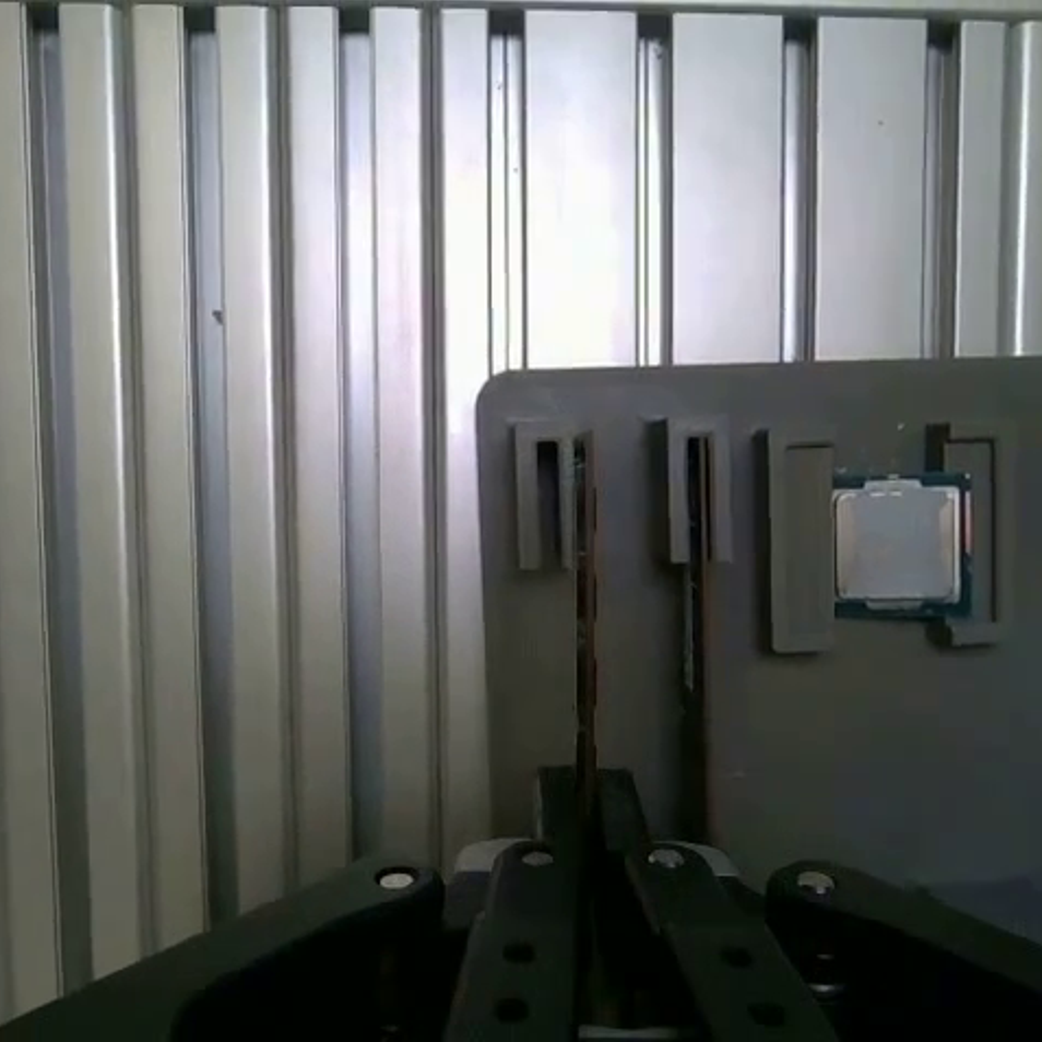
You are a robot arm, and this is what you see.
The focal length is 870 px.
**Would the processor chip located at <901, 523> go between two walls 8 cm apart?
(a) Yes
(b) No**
a

